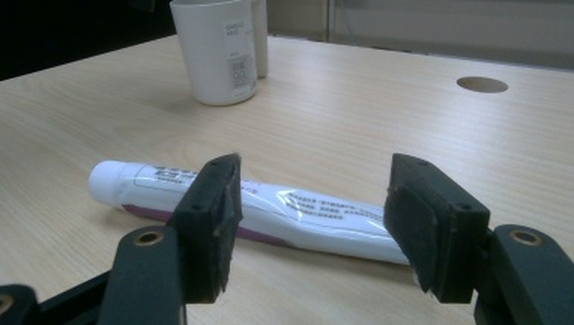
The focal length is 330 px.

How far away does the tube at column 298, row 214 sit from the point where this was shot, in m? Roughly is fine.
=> 0.17 meters
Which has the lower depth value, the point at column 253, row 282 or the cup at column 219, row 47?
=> the point at column 253, row 282
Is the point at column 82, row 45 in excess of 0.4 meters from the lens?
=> yes
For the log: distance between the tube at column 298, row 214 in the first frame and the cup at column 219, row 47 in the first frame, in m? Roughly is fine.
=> 0.20 meters
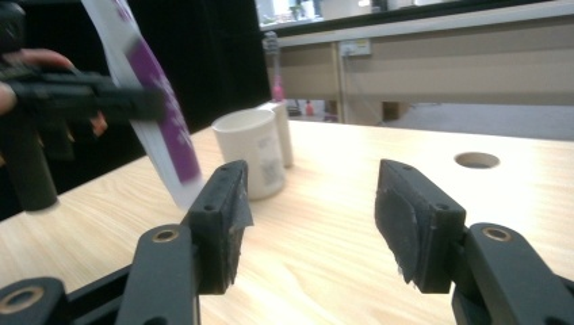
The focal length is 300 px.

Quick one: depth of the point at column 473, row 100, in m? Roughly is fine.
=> 1.41 meters
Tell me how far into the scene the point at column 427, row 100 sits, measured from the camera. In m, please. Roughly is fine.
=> 1.55 meters
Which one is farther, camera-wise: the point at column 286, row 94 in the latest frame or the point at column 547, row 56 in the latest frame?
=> the point at column 286, row 94 in the latest frame
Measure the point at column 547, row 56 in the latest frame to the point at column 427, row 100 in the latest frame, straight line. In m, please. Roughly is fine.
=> 0.49 meters
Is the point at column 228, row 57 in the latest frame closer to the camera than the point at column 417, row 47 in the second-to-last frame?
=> yes
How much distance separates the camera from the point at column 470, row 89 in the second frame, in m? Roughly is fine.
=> 1.40 meters
